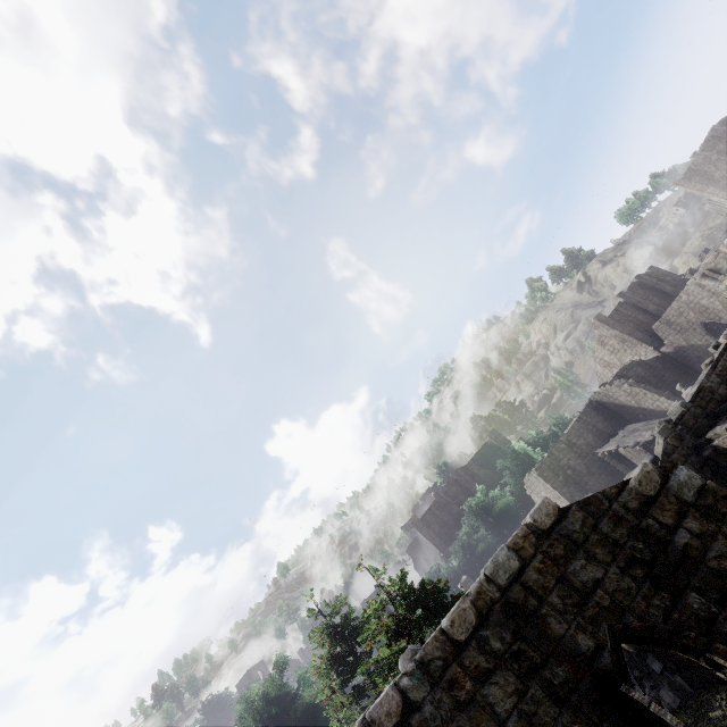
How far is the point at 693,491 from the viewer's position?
6.65 meters

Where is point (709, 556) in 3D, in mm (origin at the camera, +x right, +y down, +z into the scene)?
(5839, 3251, 6137)

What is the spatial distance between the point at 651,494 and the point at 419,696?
17.5 feet

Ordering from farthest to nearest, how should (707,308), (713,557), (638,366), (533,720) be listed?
(638,366)
(707,308)
(713,557)
(533,720)

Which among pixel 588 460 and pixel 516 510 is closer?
pixel 588 460

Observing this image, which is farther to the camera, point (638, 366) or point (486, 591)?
point (638, 366)

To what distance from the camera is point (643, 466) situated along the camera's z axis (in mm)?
6984

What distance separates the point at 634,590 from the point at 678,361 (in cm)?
4117

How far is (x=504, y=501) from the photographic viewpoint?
4275 centimetres

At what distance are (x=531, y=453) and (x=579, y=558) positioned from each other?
138 feet

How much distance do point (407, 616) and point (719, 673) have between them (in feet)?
28.4

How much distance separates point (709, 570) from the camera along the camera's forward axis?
6031mm

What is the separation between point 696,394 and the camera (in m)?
14.0

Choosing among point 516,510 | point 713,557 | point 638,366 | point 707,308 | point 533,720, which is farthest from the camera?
point 516,510

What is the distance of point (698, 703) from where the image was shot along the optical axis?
1211cm

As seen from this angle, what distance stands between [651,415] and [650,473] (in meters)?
31.4

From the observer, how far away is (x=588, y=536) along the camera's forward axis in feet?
21.4

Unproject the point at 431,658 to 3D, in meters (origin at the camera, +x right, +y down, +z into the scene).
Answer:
(1.10, 4.80, 5.91)

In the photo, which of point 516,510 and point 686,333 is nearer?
point 686,333

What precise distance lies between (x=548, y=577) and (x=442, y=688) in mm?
2471

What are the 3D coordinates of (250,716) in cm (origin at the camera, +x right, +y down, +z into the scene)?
(-875, 2729, 2812)

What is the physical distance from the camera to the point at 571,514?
6.75m

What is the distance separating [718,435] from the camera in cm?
1215
